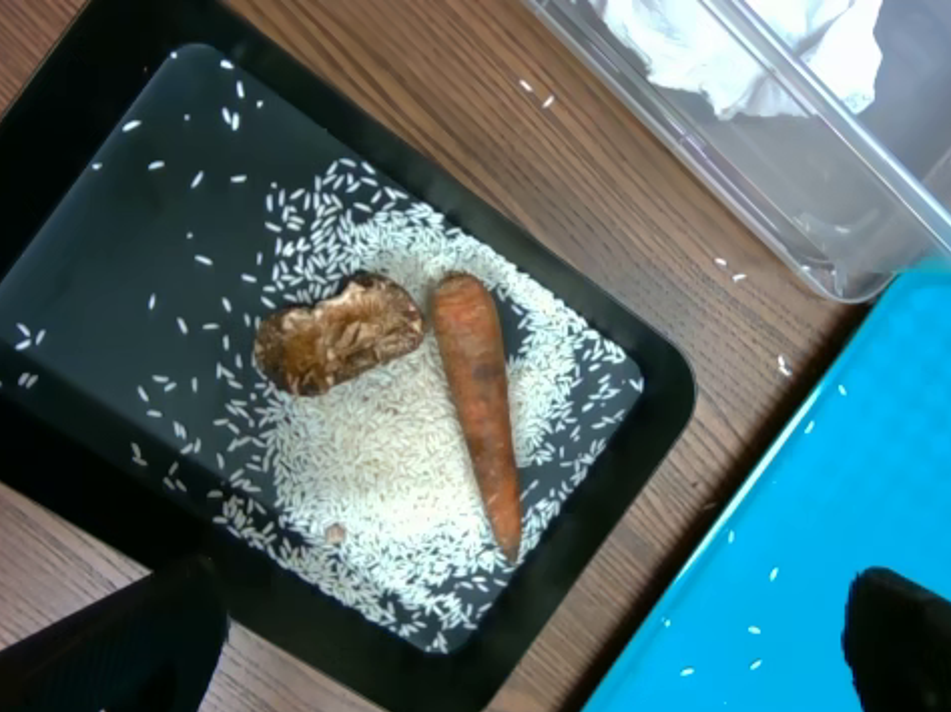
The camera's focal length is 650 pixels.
Operator: How far forward along the gripper's pointing direction does the black tray at (115, 261) sit relative to the gripper's fingertips in cm? Just the number.
Robot: 18.5
Operator: gripper pushed 30 centimetres where it points... still short of the carrot at (476, 410)?
Robot: No
Operator: Is my end effector aligned on the carrot at (476, 410) inside 3 centimetres?
Robot: No
Operator: Should the end effector go left or right so it's aligned with the black tray at (115, 261)?
Robot: left
